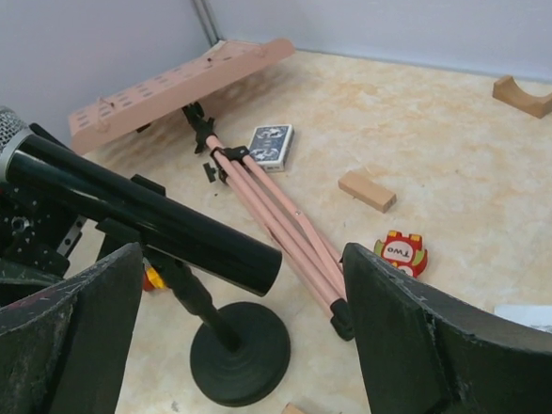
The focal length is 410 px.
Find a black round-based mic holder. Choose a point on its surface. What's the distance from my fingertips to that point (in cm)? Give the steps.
Where the fingertips would meet: at (243, 251), depth: about 14.9 cm
Black round-based mic holder: at (238, 375), depth: about 40.6 cm
Forward = object depth - fingertip depth = 40.6 - 14.9 = 25.7 cm
Right of the fingertips: about -1.2 cm
Down from the fingertips: about 16.0 cm
Distance = sqrt(forward^2 + right^2 + down^2) = sqrt(25.7^2 + (-1.2)^2 + 16.0^2) = 30.3 cm
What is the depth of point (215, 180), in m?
0.644
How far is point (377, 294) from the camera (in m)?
0.111
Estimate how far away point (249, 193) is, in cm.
54.2
